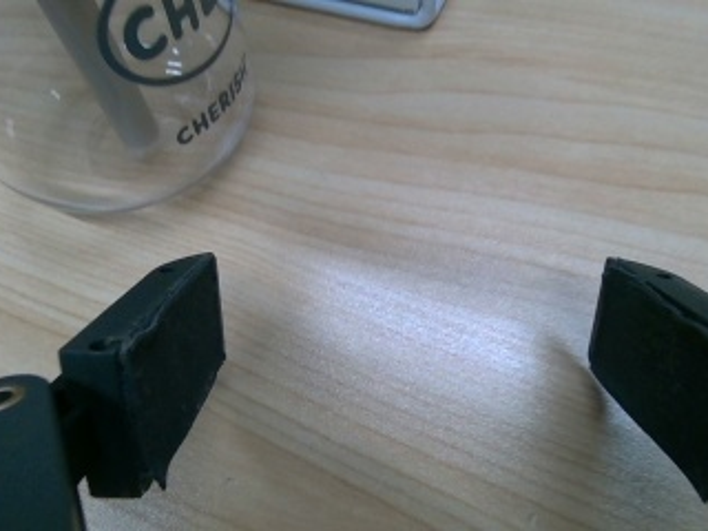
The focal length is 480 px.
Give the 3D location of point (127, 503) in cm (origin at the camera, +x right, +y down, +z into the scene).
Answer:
(-4.4, 4.7, 9.5)

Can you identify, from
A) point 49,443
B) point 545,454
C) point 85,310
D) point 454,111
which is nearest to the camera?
point 49,443

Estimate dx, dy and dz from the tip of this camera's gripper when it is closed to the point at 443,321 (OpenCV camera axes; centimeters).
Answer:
(0.9, 0.7, -0.2)

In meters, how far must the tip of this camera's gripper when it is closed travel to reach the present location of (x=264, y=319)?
0.033

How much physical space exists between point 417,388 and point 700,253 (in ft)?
0.260

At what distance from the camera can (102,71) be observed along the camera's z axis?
9.3cm

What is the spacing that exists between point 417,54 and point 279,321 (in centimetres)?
10.0

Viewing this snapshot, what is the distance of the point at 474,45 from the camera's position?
0.157 m

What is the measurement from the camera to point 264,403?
0.337 feet

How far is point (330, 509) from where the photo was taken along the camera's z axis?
0.303 feet

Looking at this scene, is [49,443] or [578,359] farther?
[578,359]

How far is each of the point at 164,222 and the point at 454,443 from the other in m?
0.090

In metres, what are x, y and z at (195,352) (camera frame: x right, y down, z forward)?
(-0.026, 0.014, 0.080)

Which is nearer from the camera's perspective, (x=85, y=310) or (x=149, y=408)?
(x=149, y=408)

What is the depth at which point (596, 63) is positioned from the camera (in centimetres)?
15.1

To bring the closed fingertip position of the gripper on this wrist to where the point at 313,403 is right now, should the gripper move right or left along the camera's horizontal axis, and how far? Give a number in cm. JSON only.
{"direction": "left", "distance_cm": 2.0}

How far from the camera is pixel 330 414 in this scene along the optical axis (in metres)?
0.101

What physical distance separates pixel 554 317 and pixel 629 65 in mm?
96

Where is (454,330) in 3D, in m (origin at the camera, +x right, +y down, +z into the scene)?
(0.023, 0.015, 0.109)

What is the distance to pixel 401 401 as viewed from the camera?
102mm

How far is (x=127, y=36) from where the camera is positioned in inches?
3.56

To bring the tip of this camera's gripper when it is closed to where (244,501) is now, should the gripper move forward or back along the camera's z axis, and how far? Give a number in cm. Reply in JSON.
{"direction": "back", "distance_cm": 1.9}

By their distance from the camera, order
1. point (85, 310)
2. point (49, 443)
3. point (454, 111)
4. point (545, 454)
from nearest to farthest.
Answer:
point (49, 443), point (545, 454), point (85, 310), point (454, 111)

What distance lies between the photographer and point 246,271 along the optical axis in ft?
0.389

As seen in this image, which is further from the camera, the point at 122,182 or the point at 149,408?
the point at 122,182

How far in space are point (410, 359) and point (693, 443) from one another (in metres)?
0.054

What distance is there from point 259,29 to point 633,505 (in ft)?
0.556
